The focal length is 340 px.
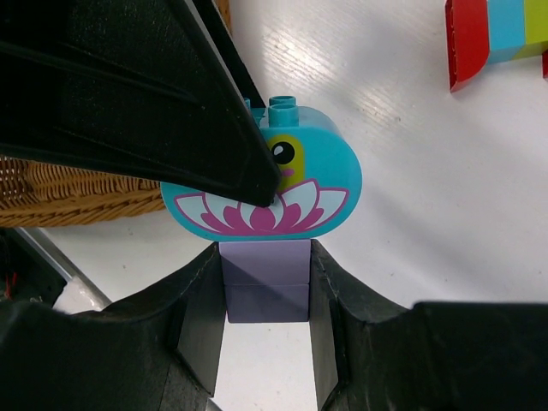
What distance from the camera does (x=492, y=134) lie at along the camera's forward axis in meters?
0.239

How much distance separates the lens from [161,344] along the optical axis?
0.209ft

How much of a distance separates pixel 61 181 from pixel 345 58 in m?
0.319

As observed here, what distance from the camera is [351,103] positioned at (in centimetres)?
26.9

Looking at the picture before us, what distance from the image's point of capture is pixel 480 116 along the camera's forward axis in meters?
0.240

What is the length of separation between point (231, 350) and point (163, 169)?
11.00 inches

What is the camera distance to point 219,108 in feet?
0.281

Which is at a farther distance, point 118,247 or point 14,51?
point 118,247

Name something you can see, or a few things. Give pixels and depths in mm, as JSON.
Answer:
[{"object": "purple brick", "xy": [266, 295], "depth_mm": 125}]

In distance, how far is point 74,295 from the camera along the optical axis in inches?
14.97

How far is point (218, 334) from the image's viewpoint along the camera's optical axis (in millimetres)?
117

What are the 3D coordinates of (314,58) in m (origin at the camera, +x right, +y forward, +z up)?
(0.028, 0.275, 0.119)

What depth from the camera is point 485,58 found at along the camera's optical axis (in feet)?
0.687

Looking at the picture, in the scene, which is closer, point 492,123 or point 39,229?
point 492,123

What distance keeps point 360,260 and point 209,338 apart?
0.195m

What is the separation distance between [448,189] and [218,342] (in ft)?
0.683

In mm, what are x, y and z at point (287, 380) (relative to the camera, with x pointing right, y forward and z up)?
(6, 308, -163)

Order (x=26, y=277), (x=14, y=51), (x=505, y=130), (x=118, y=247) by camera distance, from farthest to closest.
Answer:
(x=26, y=277), (x=118, y=247), (x=505, y=130), (x=14, y=51)
